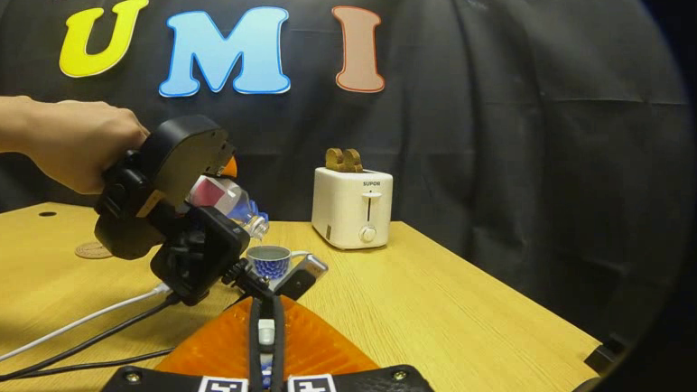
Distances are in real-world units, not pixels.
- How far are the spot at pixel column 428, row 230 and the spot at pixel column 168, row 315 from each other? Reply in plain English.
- distance from the spot at pixel column 428, row 230 to the spot at pixel column 168, row 315 is roughly 74 centimetres
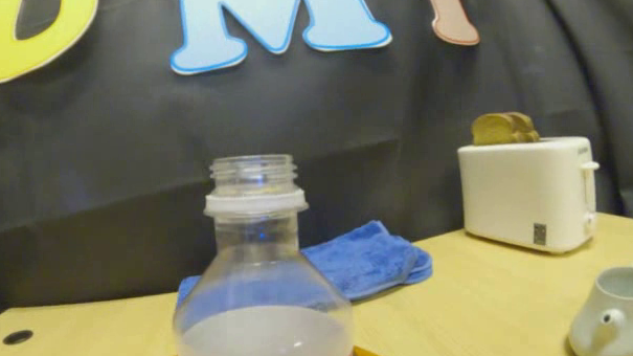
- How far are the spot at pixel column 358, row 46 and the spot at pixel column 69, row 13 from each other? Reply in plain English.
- distance from the spot at pixel column 358, row 46 to the spot at pixel column 69, row 13 is roughly 54 centimetres
